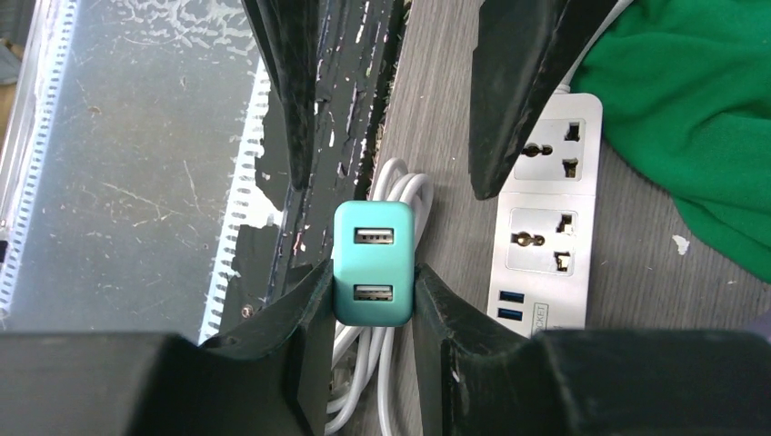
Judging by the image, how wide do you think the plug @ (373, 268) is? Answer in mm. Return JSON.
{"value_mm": 25}
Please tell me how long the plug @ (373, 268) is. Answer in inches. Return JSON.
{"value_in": 1.5}
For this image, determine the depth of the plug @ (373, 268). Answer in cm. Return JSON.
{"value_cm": 12.3}
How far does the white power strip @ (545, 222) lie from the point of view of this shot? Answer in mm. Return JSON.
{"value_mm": 207}
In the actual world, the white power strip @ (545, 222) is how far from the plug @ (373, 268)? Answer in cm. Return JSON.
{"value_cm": 12.3}
